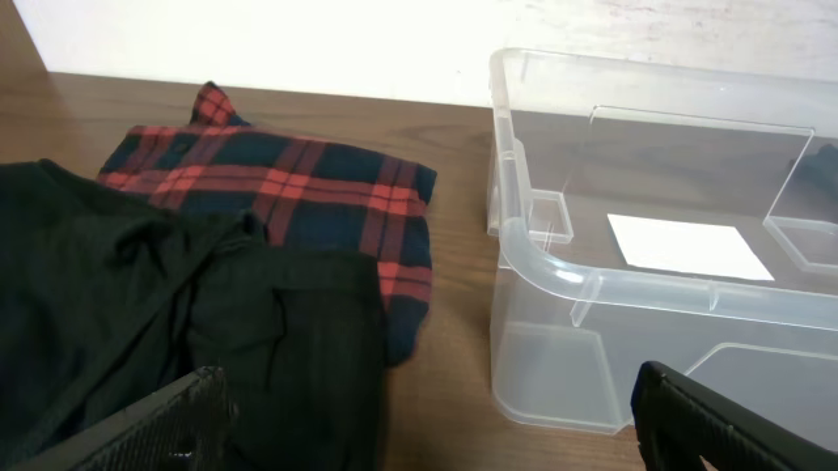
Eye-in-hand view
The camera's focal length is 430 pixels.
### In the frame, is the container at pixel (635, 139) right or left of the jaws?
Right.

### To bring the container at pixel (635, 139) to the plaid shirt at pixel (338, 196), is the motion to the right or to the left in the image?
Left.

